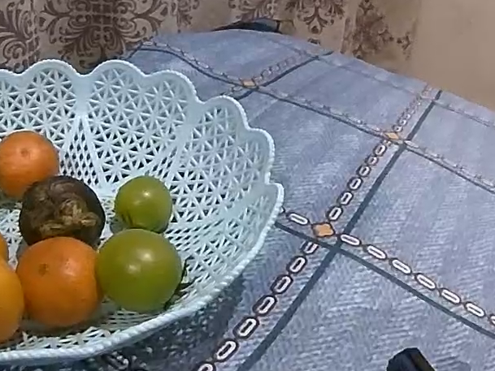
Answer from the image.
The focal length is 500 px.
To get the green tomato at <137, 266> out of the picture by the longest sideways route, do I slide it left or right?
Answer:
Right.
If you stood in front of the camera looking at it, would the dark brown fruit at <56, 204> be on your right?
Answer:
Yes.
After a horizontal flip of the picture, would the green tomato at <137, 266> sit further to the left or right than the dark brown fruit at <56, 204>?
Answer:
Left.
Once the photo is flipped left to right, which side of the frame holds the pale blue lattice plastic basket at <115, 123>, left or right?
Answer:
Right.
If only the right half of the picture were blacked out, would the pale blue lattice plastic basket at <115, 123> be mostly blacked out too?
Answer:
No.
